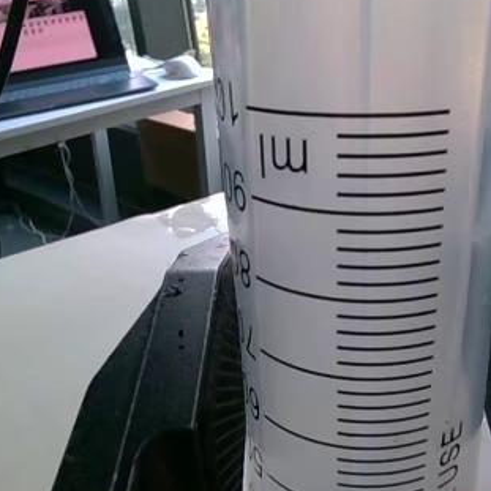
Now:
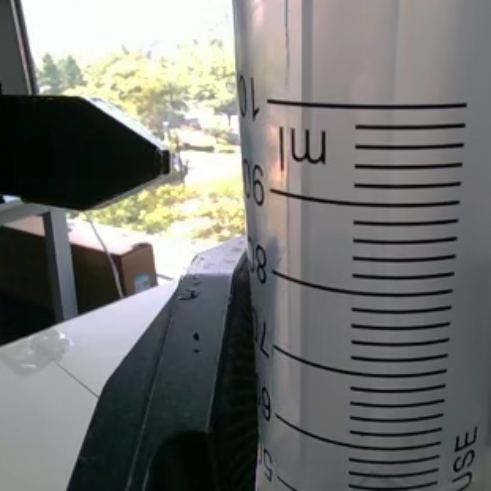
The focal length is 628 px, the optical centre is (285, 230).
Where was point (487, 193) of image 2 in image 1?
moved
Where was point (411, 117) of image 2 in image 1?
moved
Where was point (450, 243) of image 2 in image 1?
moved
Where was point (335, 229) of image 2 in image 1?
moved
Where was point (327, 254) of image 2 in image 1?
moved
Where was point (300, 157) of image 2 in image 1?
moved
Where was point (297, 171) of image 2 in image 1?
moved
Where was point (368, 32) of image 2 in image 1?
moved
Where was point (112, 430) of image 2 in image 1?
on the gripper
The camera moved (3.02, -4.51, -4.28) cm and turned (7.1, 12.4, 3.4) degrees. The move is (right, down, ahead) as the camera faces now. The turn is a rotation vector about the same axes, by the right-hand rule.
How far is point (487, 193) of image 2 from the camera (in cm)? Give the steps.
Match in image 1: it moved, so can't triangulate
Depth by eye ≈ 6.4 cm
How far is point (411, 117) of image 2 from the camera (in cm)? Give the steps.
Match in image 1: it moved, so can't triangulate
Depth by eye ≈ 5.9 cm
